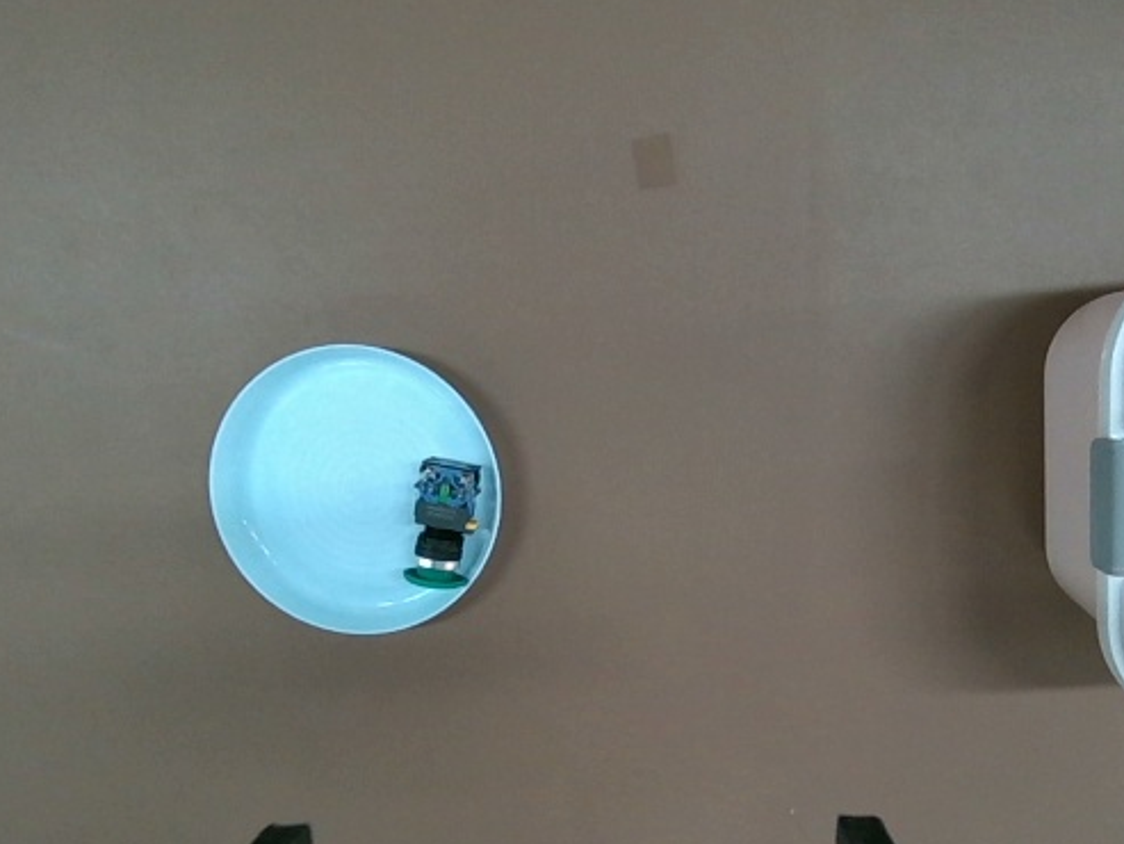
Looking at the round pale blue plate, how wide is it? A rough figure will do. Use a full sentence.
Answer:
Width-wise, the round pale blue plate comes in at 18 centimeters.
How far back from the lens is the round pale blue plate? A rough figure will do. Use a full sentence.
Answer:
The round pale blue plate sits 56 centimeters from the camera.
